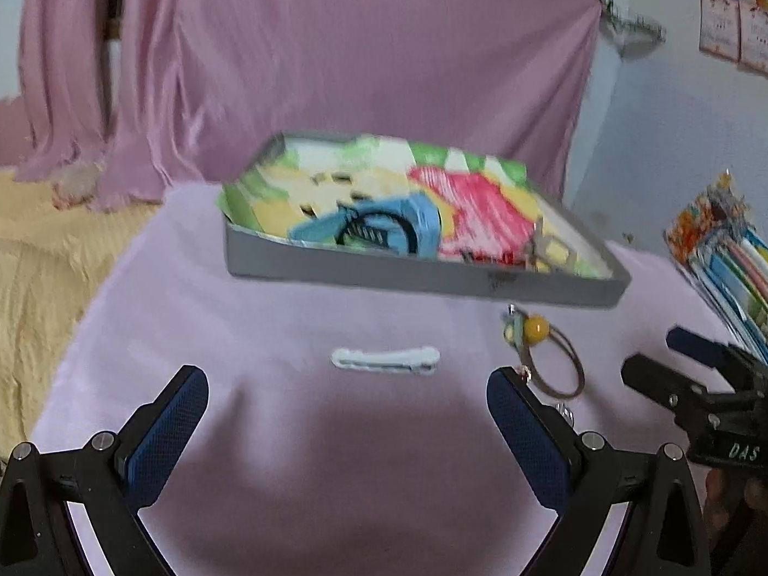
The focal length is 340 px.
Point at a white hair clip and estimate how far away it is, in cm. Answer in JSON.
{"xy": [385, 361], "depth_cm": 17.2}
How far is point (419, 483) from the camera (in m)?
0.12
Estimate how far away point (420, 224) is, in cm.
22.8
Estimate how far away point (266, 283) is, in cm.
20.9
